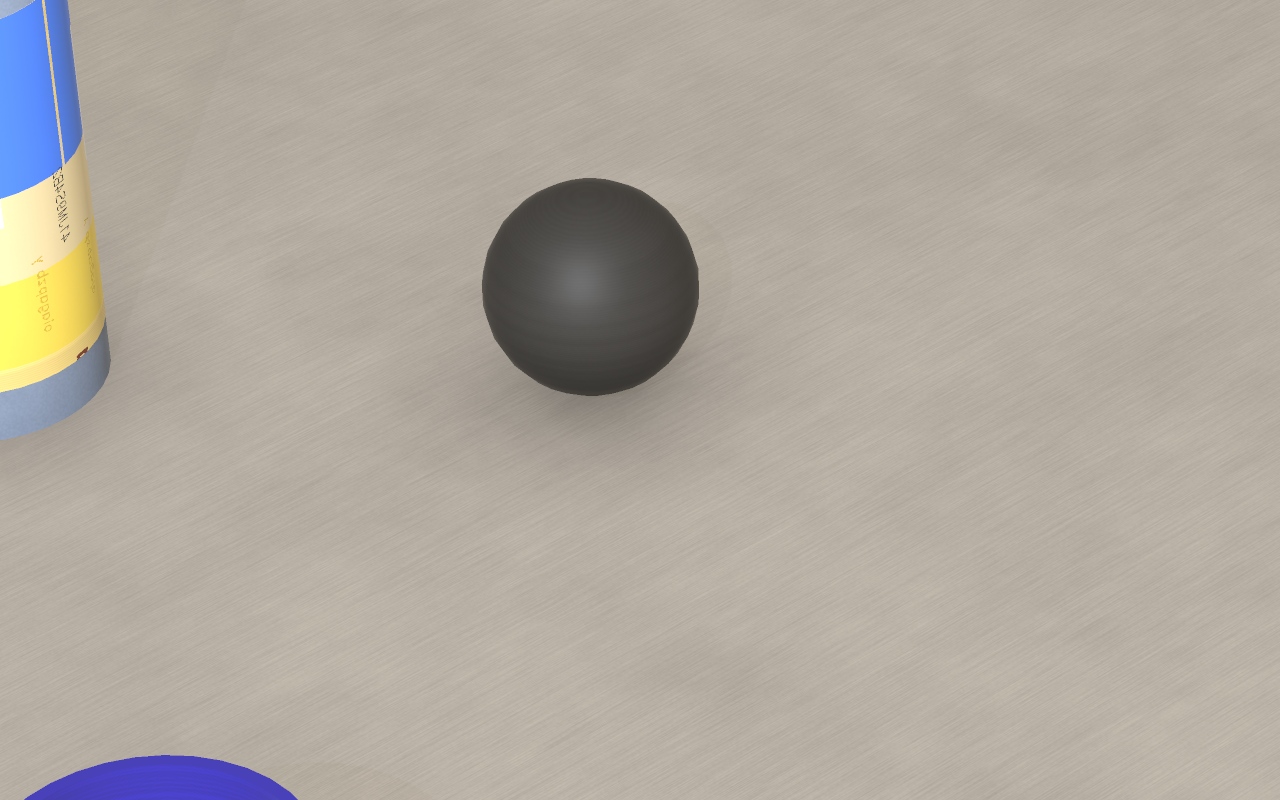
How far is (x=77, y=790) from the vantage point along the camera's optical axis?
0.93 m

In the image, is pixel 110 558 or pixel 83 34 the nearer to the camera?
pixel 110 558

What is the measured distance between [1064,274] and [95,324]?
26.2 centimetres

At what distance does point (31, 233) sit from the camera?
3.793 feet

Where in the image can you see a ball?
[590,287]

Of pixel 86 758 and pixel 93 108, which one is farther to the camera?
pixel 93 108

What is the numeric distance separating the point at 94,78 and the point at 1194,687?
0.42m

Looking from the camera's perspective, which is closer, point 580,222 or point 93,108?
point 580,222

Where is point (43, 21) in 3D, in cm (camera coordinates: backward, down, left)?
(-113.2, -9.4, 14.9)

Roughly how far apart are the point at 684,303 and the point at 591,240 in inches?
1.23

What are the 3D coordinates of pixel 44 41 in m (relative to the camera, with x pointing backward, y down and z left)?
(-1.135, -0.090, 0.149)

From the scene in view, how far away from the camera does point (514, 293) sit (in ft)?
3.81

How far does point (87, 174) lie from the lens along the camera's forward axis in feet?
3.86

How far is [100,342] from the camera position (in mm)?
1199

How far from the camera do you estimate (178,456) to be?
3.860 feet

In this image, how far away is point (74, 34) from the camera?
1.35 meters

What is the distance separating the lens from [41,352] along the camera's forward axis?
117.6 cm

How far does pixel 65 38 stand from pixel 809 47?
271 mm
